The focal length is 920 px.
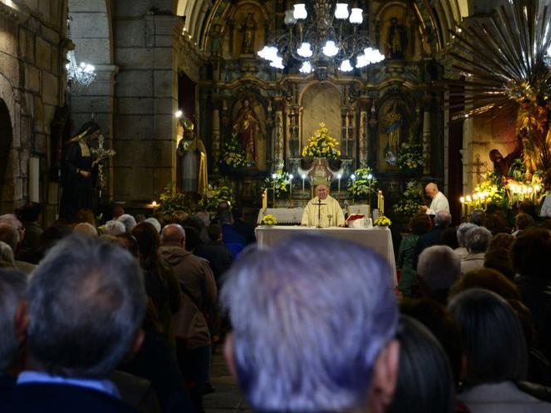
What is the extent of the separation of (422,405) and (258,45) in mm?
20569

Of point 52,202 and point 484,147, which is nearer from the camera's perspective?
point 52,202

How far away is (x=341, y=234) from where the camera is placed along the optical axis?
11.4 metres

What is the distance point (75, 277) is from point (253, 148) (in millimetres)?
19900

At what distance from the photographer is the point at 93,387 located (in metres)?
2.01

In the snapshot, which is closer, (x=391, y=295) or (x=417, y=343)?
(x=391, y=295)

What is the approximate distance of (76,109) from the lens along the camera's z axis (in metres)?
16.2

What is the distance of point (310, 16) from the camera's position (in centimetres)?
2141

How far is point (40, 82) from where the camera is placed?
40.1 ft

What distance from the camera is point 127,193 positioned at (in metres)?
16.9

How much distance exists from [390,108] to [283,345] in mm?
20930

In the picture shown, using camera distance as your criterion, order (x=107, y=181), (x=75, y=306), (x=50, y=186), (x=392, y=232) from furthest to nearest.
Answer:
1. (x=392, y=232)
2. (x=107, y=181)
3. (x=50, y=186)
4. (x=75, y=306)

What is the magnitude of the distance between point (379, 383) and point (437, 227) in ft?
25.4

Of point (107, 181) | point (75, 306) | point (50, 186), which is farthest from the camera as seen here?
point (107, 181)

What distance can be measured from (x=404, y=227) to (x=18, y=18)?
39.3 feet

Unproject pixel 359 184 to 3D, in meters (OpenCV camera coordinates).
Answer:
(1.90, -0.49, 20.84)

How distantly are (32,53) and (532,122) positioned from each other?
6721mm

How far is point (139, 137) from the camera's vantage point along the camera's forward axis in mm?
16824

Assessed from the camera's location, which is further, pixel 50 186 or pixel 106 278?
pixel 50 186

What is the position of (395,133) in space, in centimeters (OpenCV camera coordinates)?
(286, -175, 2192)

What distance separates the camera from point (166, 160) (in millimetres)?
16871

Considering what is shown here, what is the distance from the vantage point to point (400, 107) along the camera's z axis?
864 inches

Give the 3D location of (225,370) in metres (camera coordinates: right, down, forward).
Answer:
(-0.45, 1.49, 8.40)
